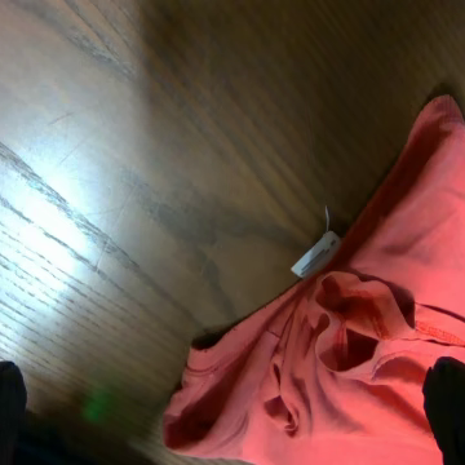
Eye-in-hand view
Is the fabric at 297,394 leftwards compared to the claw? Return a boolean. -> False
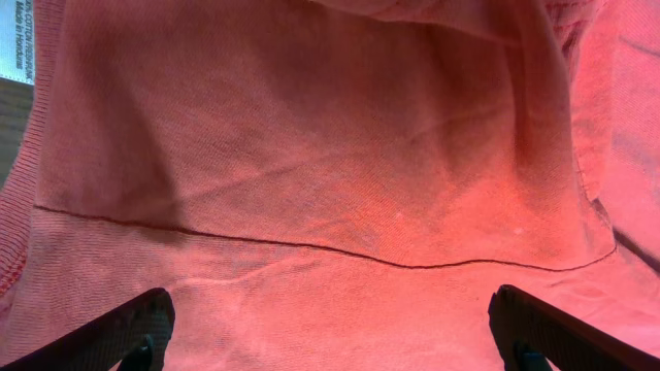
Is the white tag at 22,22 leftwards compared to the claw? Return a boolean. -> True
